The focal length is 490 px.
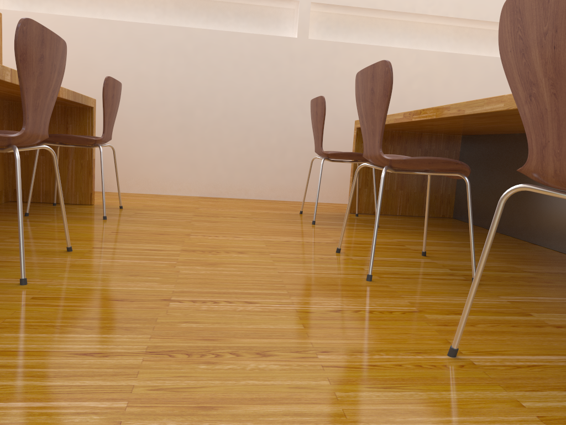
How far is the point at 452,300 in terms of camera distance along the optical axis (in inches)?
54.9

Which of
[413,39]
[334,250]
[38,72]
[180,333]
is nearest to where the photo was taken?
[180,333]

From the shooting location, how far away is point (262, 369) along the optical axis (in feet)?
2.90

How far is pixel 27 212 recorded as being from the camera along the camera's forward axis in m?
2.33

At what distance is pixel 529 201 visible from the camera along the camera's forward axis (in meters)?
2.53

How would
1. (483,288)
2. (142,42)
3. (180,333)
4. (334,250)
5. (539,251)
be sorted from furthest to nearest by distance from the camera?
(142,42)
(539,251)
(334,250)
(483,288)
(180,333)

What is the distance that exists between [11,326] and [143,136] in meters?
2.71

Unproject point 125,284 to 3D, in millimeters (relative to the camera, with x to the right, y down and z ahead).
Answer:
(-435, 197, 1351)

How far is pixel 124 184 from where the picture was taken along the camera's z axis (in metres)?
3.59

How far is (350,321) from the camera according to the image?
1167 millimetres

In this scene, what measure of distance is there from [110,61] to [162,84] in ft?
1.27

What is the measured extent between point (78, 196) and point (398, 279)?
2005 millimetres

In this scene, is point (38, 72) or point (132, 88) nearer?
point (38, 72)

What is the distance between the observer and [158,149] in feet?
11.8

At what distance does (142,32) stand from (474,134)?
236 cm

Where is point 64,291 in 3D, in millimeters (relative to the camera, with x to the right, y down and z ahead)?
(-558, 202, 1250)

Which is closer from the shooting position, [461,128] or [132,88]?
[461,128]

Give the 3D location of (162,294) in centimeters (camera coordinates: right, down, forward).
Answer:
(-32, 21, 128)

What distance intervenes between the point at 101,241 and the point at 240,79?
2064mm

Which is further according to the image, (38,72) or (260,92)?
(260,92)

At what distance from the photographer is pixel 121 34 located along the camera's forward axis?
345 centimetres

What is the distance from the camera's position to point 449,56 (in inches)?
149

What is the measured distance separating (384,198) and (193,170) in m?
1.42
